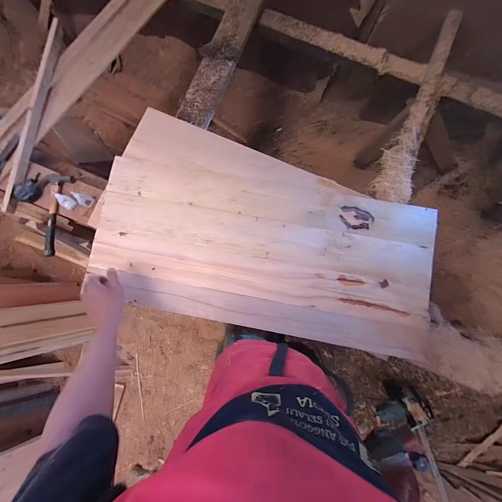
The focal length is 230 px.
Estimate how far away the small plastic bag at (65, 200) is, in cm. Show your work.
Edge pixels: (53, 194), (76, 206)
Actual span parallel to the image plane ≈ 8.3 cm
Span in pixels = √((76 - 53)² + (206 - 194)²) = 26 px
Depth = focal length × actual span / span in pixels = 230 × 8.3 / 26 = 73.4 cm
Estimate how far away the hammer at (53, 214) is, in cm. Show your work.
Edge pixels: (66, 176), (44, 256)
Actual span parallel to the image plane ≈ 27.4 cm
Span in pixels = √((66 - 44)² + (256 - 176)²) = 83 px
Depth = focal length × actual span / span in pixels = 230 × 27.4 / 83 = 75.9 cm
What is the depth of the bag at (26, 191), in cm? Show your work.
Edge pixels: (13, 190), (43, 190)
Actual span parallel to the image plane ≈ 9.7 cm
Span in pixels = 43 - 13 = 30 px
Depth = focal length × actual span / span in pixels = 230 × 9.7 / 30 = 74.4 cm
